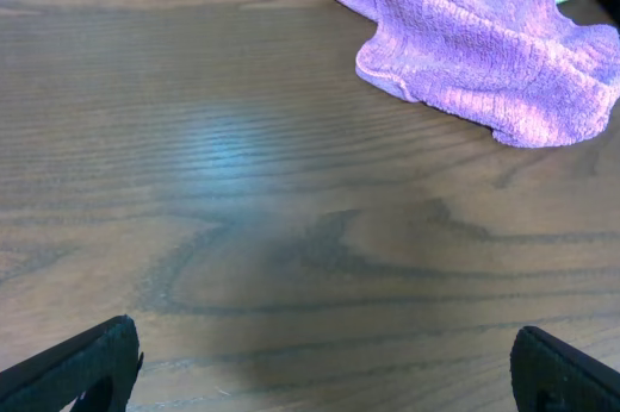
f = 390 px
L/R offset to the cloth near (x=494, y=66) from the tips in cm? Number only. Use signs: + is right.
11.0
Looking down the gripper's axis, how far ahead of the tips is the cloth near (x=494, y=66) in cm? Number only.
19.7
